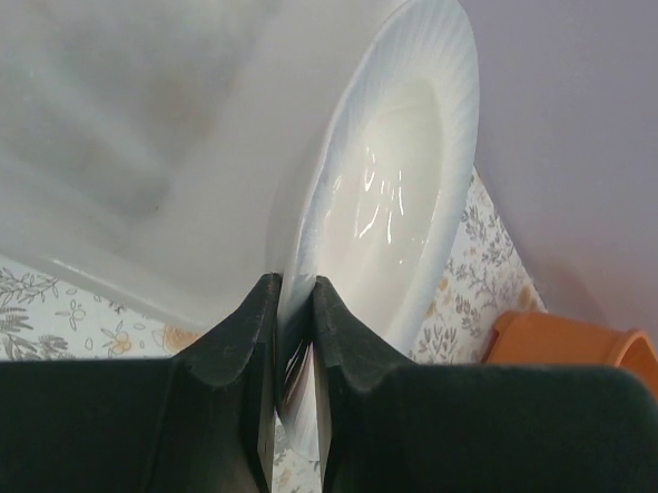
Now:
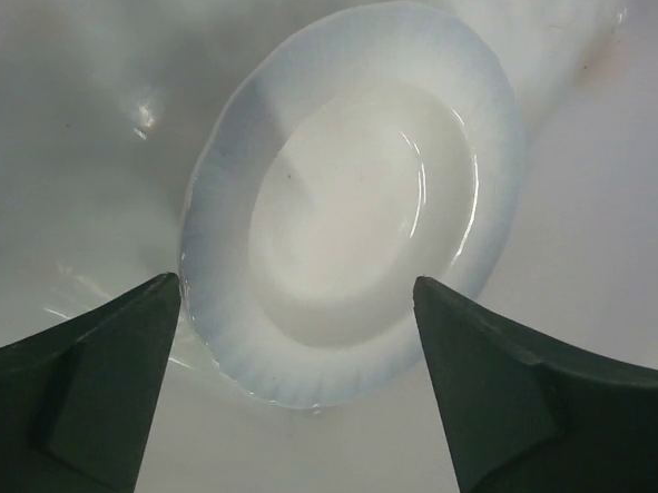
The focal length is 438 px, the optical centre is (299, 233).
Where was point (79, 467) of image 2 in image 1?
on the gripper
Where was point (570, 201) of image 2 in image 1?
[341, 43]
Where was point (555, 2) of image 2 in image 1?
out of view
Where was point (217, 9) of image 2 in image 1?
out of view
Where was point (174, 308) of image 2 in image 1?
on the gripper
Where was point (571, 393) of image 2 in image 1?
on the gripper
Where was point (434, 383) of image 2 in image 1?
on the gripper
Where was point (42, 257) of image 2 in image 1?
out of view
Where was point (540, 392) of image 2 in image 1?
on the gripper
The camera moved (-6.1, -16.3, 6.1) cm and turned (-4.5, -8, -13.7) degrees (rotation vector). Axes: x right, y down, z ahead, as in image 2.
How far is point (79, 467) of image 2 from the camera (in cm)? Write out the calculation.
In image 1: it moves with the camera, so can't triangulate
Depth by eye: about 8.5 cm
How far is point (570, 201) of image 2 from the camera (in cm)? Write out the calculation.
In image 1: (341, 43)
Lens distortion: small
With the camera's turn undone = (341, 43) rotated by (4.5, 8, 13.7) degrees = (458, 18)
Shift in y = 18 - 201 = -183 px
Pixels from centre = 18 - 233 = -215 px
Depth = (focal length * move down - pixels from centre * move ahead) / shift = (438 * (-16.3) - (-215) * 6.1) / (-183) = (-7139.4 - (-1311.5)) / (-183) = -5827.9 / (-183) = 31.8 cm
